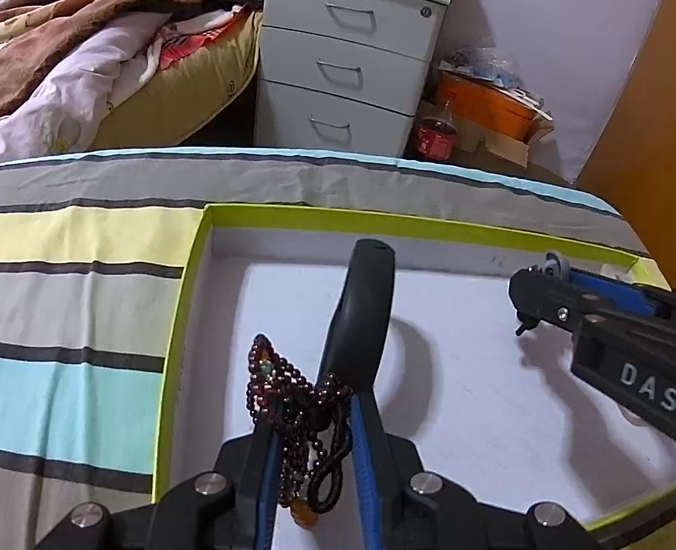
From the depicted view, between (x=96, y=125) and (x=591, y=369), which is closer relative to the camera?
(x=591, y=369)

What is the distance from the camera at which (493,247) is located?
0.708 feet

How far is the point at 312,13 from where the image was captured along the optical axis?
0.754 meters

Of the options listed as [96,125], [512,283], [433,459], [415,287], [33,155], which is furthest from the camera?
[96,125]

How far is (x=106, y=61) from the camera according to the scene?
0.491 m

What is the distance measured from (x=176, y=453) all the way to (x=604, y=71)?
1.460 metres

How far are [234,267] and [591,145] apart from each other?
143.8 centimetres

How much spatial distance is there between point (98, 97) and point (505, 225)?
54.0 centimetres

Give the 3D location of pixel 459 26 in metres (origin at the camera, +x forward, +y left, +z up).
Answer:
(1.055, -0.380, 0.766)

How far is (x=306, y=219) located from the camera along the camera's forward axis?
0.193 m

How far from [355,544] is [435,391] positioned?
75mm

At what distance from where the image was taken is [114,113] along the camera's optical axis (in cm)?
54.7

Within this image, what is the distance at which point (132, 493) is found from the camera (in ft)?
0.396

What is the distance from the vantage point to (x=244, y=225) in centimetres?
18.9

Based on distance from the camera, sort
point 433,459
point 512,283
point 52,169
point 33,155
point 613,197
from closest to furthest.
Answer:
1. point 433,459
2. point 512,283
3. point 52,169
4. point 33,155
5. point 613,197

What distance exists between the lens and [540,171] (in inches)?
51.79

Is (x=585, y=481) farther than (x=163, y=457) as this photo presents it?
Yes

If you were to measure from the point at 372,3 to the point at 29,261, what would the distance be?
80.7cm

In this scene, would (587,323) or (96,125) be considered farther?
(96,125)

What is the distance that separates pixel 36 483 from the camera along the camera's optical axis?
4.36 inches

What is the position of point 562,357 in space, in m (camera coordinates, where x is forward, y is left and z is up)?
(0.200, -0.125, -0.043)

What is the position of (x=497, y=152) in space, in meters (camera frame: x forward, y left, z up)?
(1.031, -0.438, 0.339)

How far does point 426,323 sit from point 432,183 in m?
0.128
